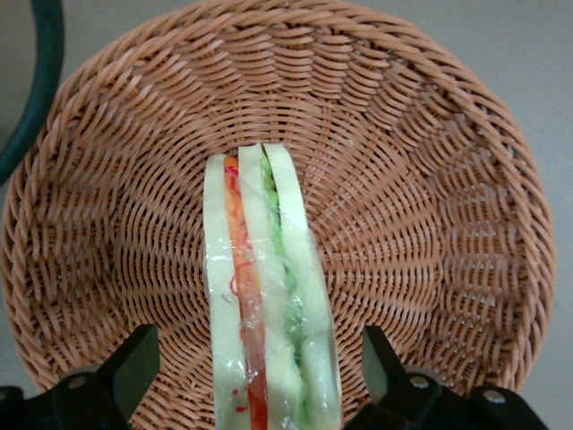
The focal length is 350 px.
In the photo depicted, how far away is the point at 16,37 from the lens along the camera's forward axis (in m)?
0.218

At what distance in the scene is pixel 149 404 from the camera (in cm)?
22.6

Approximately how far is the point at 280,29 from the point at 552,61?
17.5cm

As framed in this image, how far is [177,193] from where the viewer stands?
217mm

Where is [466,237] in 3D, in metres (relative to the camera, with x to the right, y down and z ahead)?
(0.105, 0.011, 0.205)

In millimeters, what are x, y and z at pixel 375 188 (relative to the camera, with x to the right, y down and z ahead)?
(53, -19, 213)

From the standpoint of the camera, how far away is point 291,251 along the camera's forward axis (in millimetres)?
157

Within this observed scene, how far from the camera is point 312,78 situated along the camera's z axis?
0.195 m

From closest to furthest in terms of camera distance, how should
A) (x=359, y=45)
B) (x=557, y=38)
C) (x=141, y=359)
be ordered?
(x=141, y=359), (x=359, y=45), (x=557, y=38)

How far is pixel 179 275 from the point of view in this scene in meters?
0.227

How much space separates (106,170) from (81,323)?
0.313 ft

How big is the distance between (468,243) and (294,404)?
0.467 feet

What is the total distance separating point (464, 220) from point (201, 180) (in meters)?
0.160

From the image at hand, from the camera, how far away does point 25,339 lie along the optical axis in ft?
0.626

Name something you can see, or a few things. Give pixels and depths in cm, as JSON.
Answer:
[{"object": "sandwich", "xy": [264, 305], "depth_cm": 14.1}, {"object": "basket", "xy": [430, 225], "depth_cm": 21.7}]

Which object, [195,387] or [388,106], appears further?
[195,387]

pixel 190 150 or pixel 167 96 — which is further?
pixel 190 150

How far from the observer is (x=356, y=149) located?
0.690 ft
